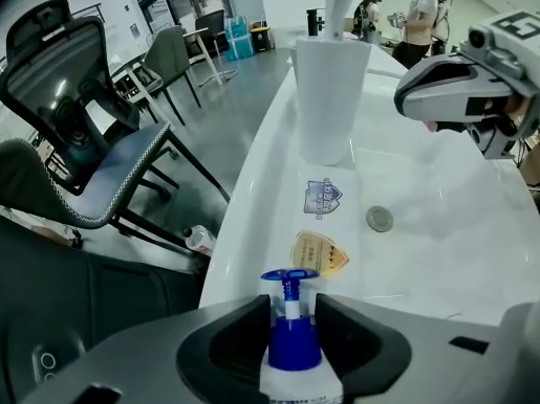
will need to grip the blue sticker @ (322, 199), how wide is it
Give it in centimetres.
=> 3.3
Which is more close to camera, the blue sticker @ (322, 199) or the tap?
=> tap
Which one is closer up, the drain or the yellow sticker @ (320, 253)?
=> yellow sticker
